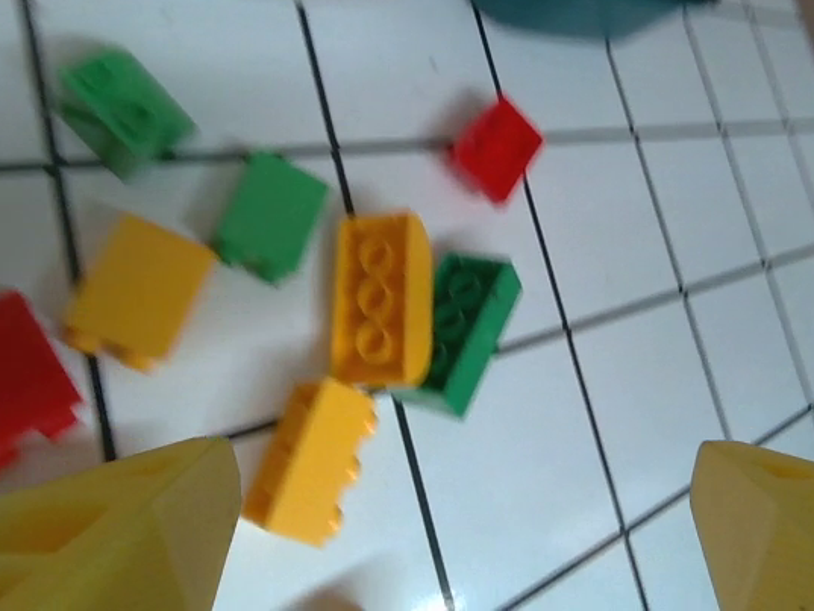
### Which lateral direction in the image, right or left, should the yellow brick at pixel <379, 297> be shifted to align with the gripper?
right

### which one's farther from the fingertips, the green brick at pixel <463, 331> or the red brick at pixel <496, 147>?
red brick

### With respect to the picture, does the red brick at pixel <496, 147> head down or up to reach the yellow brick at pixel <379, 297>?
down

